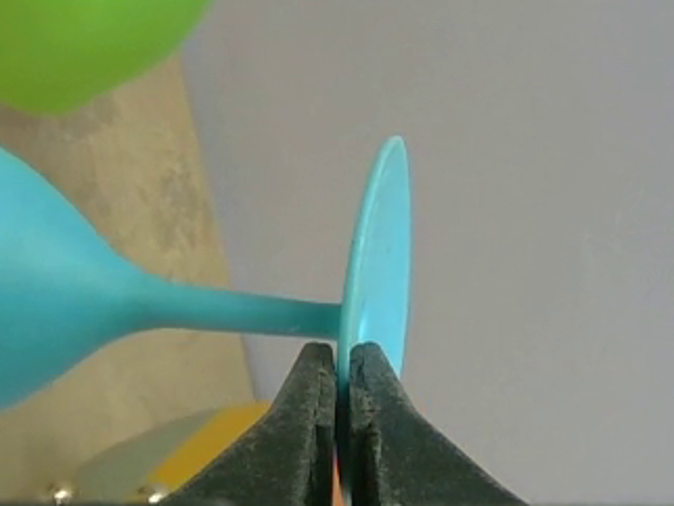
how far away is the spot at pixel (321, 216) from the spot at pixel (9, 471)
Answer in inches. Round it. 11 inches
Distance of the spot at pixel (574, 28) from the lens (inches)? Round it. 20 inches
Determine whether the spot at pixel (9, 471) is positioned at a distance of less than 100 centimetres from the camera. yes
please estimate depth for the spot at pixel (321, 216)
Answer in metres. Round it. 0.63 metres
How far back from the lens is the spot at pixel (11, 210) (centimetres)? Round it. 17 centimetres
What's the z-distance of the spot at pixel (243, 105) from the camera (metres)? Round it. 0.64 metres
